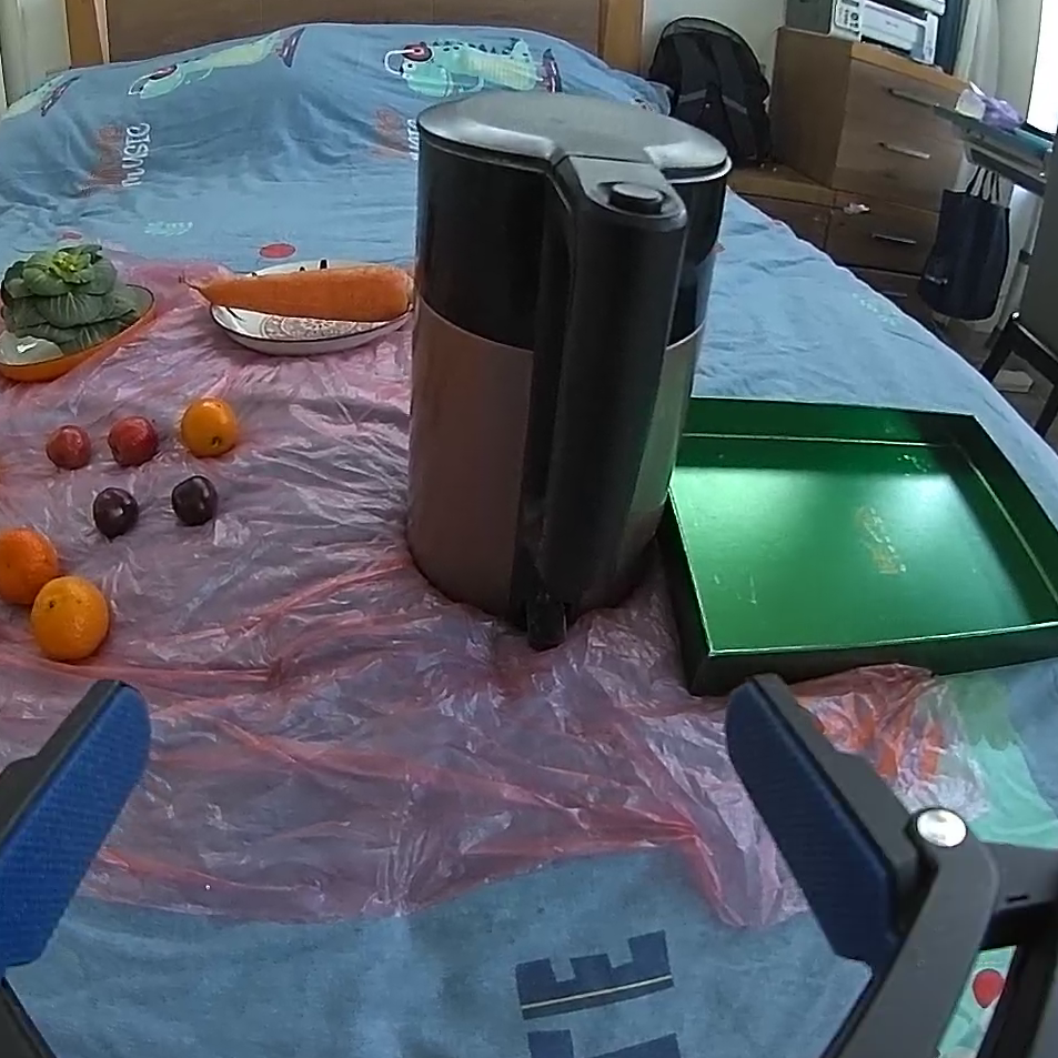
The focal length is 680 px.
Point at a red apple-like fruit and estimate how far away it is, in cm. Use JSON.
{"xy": [134, 442], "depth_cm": 43.3}
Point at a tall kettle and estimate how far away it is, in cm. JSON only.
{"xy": [566, 221], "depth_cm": 18.6}
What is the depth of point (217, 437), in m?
0.438
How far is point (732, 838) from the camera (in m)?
0.231
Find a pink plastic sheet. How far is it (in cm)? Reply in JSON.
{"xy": [362, 747], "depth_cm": 27.8}
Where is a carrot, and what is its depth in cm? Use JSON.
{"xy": [344, 291], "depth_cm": 56.1}
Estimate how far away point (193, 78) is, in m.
1.115
